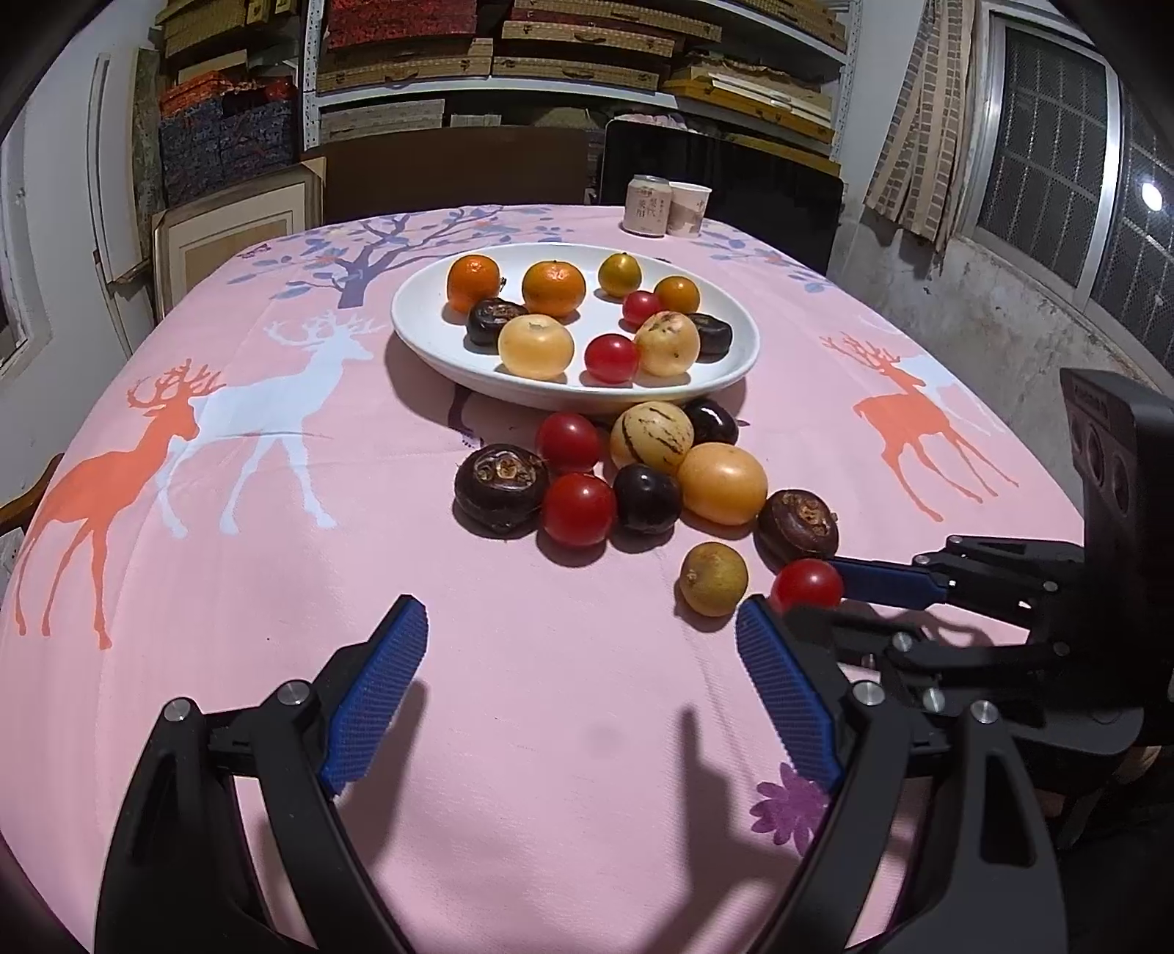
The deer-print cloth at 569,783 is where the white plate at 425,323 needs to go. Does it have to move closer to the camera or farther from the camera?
closer
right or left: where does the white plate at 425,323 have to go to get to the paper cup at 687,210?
right
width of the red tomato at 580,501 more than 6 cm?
no
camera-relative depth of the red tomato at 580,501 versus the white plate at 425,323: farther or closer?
closer
